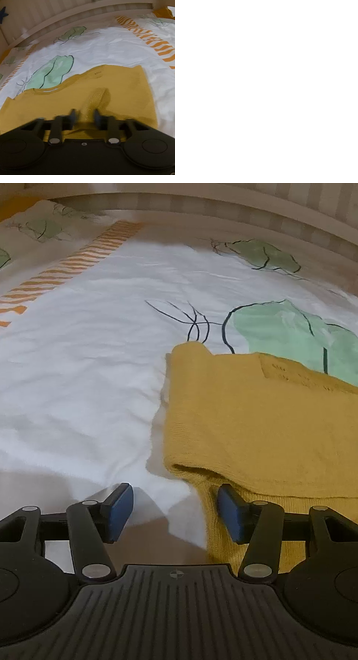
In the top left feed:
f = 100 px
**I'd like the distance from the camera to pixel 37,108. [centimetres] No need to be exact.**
about 18 centimetres

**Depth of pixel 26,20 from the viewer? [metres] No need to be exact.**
about 0.77 metres

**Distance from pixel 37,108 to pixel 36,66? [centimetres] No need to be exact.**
about 35 centimetres

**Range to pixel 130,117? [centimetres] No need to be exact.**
about 12 centimetres

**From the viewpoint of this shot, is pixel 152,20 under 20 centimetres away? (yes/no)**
no

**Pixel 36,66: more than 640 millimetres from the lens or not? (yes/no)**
no

